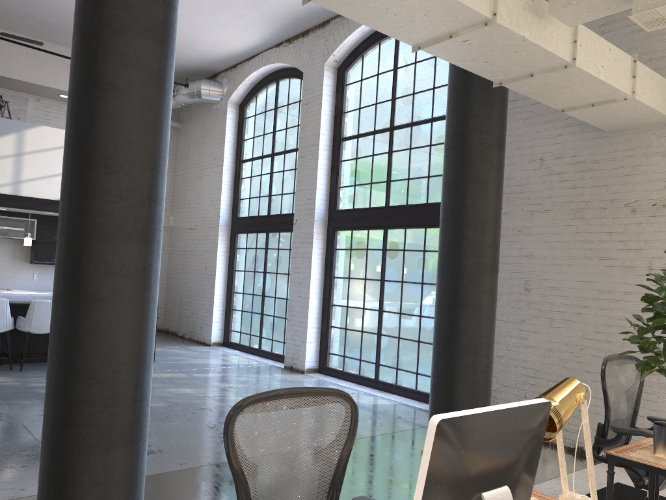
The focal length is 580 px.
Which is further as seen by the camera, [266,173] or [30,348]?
[266,173]

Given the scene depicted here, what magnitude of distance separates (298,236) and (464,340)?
4684 millimetres

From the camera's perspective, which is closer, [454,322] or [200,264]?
[454,322]

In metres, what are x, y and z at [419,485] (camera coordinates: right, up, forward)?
(0.20, -0.52, 1.32)

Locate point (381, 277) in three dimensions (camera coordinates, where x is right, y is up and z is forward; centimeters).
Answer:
(67, -25, 799)

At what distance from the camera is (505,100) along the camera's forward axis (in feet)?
16.2

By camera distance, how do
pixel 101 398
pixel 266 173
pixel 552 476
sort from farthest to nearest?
pixel 266 173
pixel 552 476
pixel 101 398

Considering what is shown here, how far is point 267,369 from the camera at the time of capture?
890 centimetres

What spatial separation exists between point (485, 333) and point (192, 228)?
843 centimetres

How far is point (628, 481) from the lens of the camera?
466 cm

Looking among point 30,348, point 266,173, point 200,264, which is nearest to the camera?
point 30,348

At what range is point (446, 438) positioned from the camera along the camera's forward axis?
51.6 inches

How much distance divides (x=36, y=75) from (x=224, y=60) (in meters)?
3.36

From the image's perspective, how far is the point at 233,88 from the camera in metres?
11.0

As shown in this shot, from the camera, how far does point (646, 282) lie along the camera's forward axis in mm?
5020

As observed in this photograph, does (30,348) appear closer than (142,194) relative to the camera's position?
No

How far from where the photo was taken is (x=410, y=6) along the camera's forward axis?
3142 millimetres

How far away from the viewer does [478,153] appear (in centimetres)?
484

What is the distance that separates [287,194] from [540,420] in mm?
8641

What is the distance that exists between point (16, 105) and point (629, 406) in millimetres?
11320

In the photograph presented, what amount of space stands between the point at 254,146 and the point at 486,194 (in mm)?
6868

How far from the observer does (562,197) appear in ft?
18.6

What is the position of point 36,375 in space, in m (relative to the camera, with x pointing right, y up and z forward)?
(-3.76, -1.49, 7.32)
